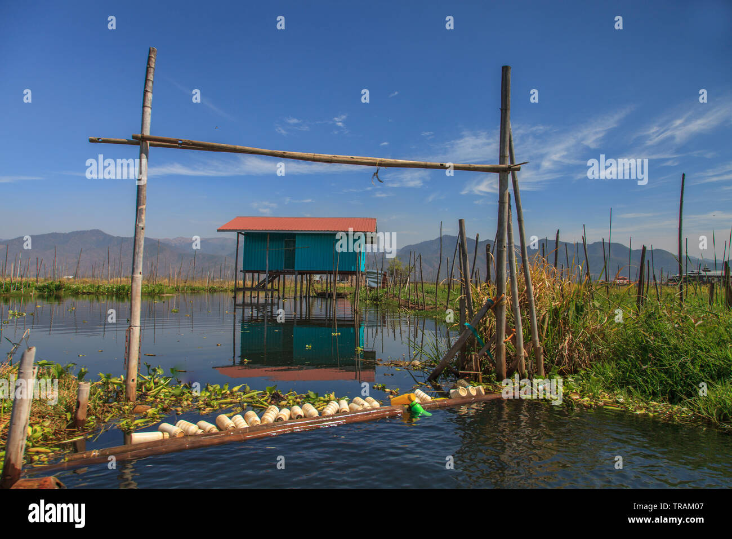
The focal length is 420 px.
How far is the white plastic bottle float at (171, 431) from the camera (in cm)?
507.4
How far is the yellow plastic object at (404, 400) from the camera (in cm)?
649.0
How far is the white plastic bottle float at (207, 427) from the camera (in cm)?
526.2
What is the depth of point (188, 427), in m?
5.125
